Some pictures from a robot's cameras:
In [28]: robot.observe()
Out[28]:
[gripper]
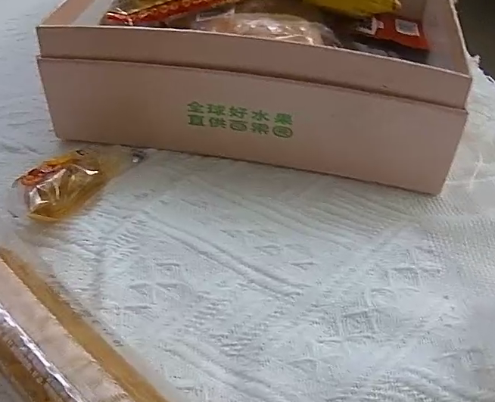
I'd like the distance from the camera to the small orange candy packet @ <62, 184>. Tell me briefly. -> The camera is 25.2 cm from the small orange candy packet @ <62, 184>.
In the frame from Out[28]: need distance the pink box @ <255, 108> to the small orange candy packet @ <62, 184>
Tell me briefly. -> 9.6 cm
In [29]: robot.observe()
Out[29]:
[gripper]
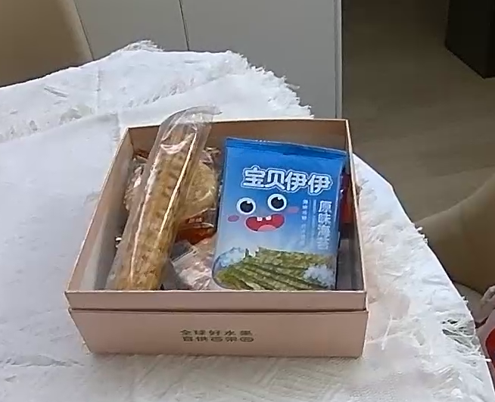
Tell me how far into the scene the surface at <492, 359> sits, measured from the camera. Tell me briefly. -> 59.7 cm, roughly.
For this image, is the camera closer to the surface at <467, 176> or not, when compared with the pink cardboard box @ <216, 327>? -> No.
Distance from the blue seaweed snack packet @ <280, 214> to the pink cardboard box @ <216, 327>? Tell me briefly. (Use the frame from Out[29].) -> Around 10.1 cm.
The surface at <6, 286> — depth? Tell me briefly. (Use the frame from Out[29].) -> It's roughly 46.1 cm from the lens.
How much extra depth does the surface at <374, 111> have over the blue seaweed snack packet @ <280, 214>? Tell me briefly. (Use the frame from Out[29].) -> Depth difference is 156.5 cm.
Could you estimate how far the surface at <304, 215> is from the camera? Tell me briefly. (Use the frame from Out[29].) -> 42.1 cm, roughly.
